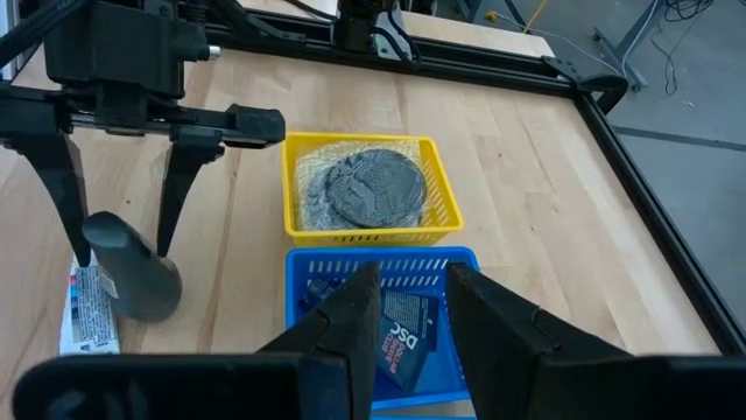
Question: How much approach distance remains between the fingertips and the blue tray seen at [438, 254]?
Answer: 7.1 inches

Question: Compute the lateral displacement of the blue tray seen at [438, 254] from the center of the fingertips.
Answer: right 1.6 inches

